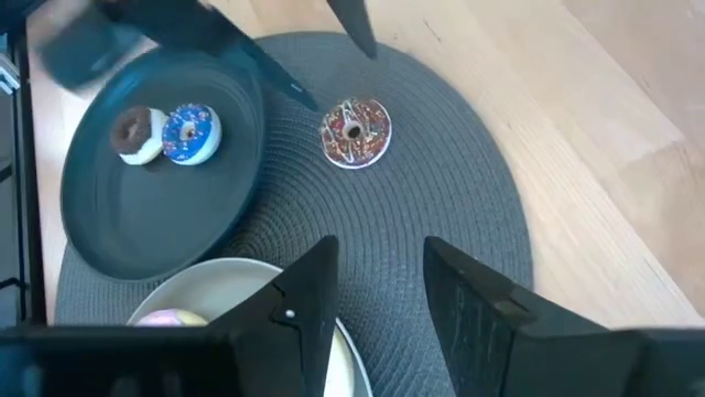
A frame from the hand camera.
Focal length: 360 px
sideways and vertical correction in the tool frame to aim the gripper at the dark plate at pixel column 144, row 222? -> left by 180 mm, then down by 64 mm
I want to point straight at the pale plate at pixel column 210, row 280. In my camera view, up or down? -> down
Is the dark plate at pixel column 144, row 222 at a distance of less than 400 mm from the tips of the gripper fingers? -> yes
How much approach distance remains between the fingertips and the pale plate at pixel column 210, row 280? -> 114 mm
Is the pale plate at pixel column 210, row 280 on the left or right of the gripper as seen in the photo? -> left
